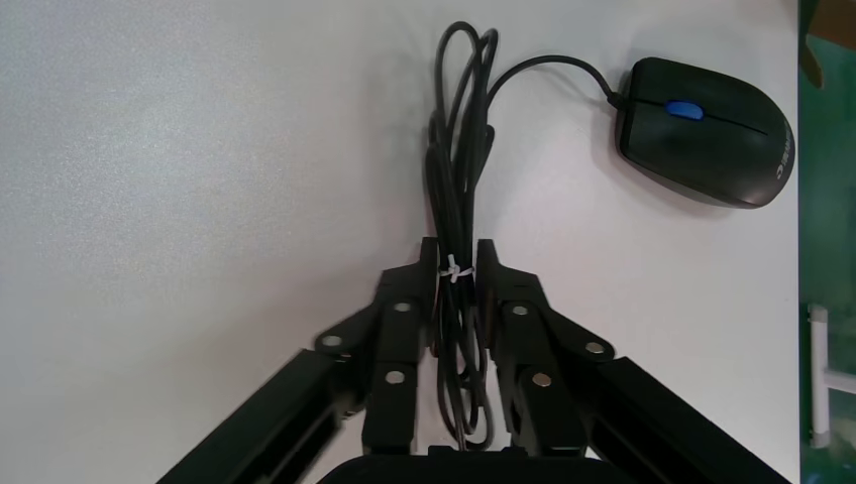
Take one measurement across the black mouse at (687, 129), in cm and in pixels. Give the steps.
True span ≈ 8.6 cm
Opposite edges: (620, 108), (792, 163)
Span in the image = √((792 - 620)² + (163 - 108)²) = 181 px
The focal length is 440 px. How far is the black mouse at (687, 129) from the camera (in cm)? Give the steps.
Distance from the camera = focal length × true span / span in the image = 440 × 8.6 / 181 = 20.9 cm
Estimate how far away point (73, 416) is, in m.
0.14
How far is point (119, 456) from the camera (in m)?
0.15
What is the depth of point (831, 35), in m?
0.26
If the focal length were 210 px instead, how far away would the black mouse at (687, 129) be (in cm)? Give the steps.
Distance from the camera = focal length × true span / span in the image = 210 × 8.6 / 181 = 10.0 cm
